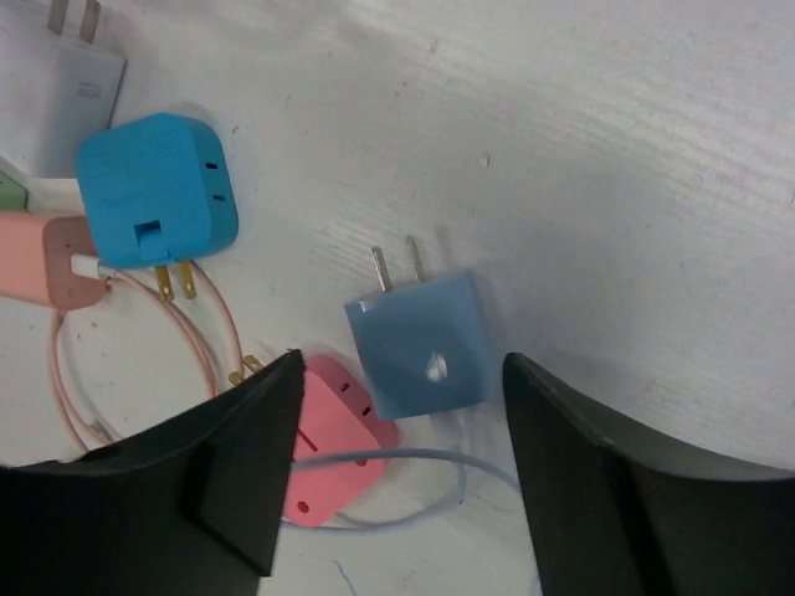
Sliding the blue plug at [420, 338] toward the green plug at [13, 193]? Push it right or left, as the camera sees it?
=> left
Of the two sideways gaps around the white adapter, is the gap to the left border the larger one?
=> no
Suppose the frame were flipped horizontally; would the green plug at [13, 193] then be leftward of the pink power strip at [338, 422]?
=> no
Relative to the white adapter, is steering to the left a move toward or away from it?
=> toward
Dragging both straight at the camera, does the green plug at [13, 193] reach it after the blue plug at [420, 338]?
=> yes
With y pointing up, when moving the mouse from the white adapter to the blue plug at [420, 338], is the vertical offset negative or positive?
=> negative
